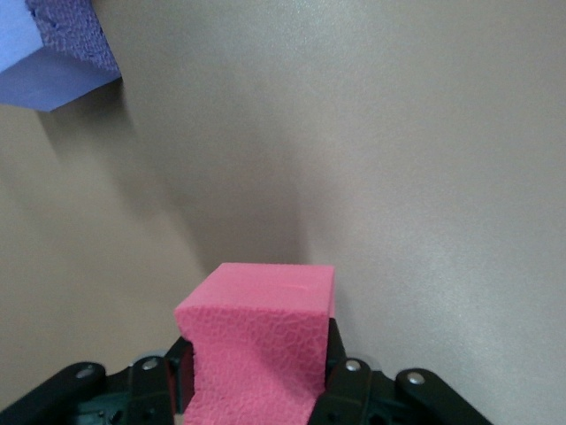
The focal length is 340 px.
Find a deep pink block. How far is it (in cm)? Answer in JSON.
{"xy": [254, 320], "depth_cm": 12.2}
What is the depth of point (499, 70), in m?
0.191
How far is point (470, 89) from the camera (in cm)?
19.5
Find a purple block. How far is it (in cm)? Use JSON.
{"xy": [56, 55], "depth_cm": 17.7}
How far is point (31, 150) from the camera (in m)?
0.243
